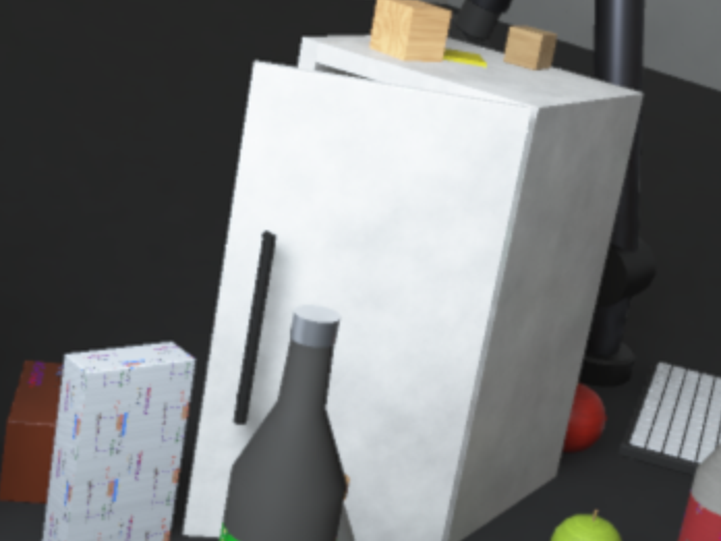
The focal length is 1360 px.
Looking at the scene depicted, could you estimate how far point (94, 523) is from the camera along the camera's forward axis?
1.120 meters

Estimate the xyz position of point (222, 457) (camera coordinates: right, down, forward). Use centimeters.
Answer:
(-11.3, 15.5, 116.6)

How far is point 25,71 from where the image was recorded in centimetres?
280.4

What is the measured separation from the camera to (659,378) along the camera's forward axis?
5.528 feet

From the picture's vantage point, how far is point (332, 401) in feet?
3.805

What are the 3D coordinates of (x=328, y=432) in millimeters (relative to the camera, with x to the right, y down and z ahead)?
(-20, 105, 895)

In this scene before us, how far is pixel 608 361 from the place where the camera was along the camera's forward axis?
1.662 metres

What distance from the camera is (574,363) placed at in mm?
1355

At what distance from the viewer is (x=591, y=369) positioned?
1663 mm

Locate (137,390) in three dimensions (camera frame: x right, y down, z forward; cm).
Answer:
(-17.2, 9.4, 109.9)

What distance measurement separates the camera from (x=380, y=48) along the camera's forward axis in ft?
4.028

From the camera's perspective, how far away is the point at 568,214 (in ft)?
4.014
